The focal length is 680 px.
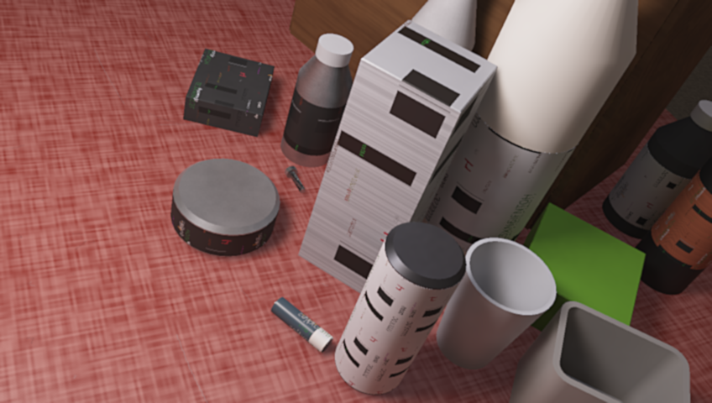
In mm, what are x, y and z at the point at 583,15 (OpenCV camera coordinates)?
(142, -116, 422)

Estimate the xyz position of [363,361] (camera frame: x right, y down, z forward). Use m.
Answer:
(0.005, 0.109, 0.459)

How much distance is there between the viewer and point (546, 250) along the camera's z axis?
0.573m

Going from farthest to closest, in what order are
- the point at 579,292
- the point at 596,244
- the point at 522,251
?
the point at 596,244 → the point at 579,292 → the point at 522,251

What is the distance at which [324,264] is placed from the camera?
550 millimetres

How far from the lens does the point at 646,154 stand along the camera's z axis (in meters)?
0.658

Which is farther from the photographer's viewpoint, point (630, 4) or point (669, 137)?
point (669, 137)

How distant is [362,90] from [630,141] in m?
0.397

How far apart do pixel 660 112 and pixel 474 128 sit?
13.19 inches

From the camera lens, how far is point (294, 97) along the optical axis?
0.604 m

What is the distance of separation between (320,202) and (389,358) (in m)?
0.131

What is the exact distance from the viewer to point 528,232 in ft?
2.159

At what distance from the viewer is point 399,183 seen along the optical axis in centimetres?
46.7

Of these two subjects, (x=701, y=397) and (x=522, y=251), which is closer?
(x=522, y=251)

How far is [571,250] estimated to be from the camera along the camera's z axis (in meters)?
0.582

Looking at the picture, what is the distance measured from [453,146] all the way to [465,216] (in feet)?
0.245

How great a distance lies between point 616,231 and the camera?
0.697 meters
